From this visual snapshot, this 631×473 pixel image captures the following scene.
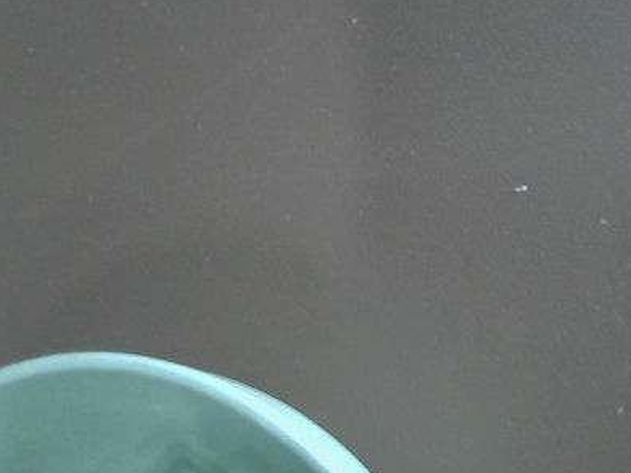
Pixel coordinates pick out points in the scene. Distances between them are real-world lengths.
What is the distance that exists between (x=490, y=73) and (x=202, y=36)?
0.255 feet

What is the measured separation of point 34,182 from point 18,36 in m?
0.042

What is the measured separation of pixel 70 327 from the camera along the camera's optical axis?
0.693ft

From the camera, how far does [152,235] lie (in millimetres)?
205

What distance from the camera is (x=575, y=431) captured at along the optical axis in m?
0.168

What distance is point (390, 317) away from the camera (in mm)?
184

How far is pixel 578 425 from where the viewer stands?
6.62 inches

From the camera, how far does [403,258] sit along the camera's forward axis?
0.184 m

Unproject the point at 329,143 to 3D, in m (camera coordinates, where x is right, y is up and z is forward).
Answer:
(0.004, 0.024, 0.192)

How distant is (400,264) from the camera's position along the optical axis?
0.184 metres

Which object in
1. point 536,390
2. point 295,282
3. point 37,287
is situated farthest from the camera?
point 37,287

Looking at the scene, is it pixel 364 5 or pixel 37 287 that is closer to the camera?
pixel 364 5

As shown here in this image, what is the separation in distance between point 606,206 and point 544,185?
0.015m

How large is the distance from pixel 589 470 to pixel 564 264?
0.049 meters

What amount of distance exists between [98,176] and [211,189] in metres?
0.034

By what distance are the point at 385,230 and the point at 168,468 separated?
0.259 feet

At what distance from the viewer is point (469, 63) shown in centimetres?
18.2

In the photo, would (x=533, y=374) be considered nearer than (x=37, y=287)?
Yes

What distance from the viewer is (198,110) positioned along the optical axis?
204 mm

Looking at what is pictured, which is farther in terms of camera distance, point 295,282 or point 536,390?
point 295,282

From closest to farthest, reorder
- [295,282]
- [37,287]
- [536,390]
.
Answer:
1. [536,390]
2. [295,282]
3. [37,287]

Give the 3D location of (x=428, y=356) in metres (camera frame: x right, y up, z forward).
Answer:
(0.028, -0.029, 0.180)

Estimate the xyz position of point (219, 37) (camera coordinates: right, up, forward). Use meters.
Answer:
(-0.025, 0.053, 0.203)
